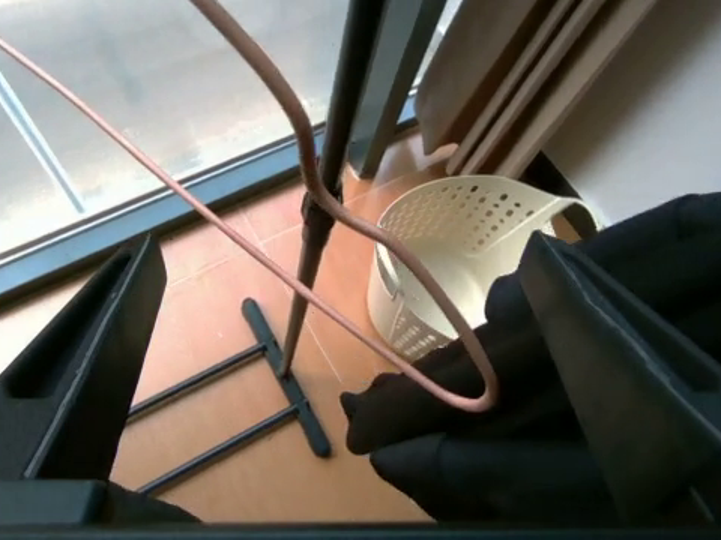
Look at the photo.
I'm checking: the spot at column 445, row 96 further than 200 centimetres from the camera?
no
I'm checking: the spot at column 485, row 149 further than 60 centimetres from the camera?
yes
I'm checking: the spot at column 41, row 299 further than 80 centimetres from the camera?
yes
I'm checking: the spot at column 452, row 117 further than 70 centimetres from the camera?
yes
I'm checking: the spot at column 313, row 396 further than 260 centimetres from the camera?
no
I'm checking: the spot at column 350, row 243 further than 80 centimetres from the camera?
yes
